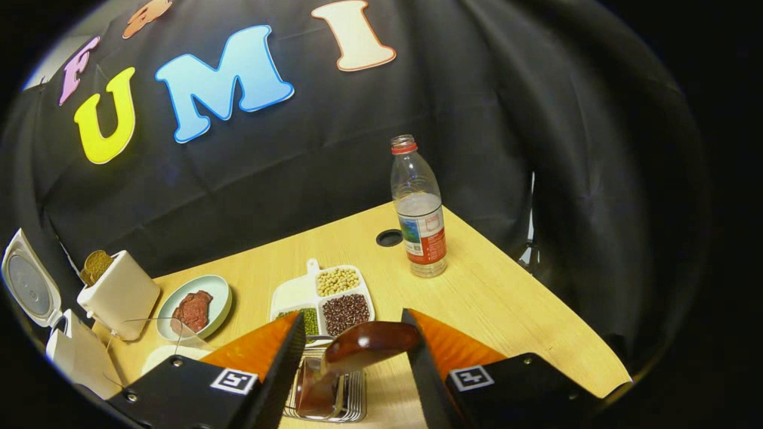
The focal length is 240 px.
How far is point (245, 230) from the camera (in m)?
0.631
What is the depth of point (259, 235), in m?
0.642
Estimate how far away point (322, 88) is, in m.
0.532
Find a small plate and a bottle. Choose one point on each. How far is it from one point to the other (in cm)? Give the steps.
Small plate: at (210, 282), depth ~ 45.8 cm
Bottle: at (415, 190), depth ~ 26.9 cm
Difference in the image plane ~ 43.9 cm
Depth difference = 45.8 - 26.9 = 18.9 cm
Total distance = sqrt(difference in the image plane**2 + depth difference**2) = sqrt(43.9**2 + 18.9**2) = 47.8 cm
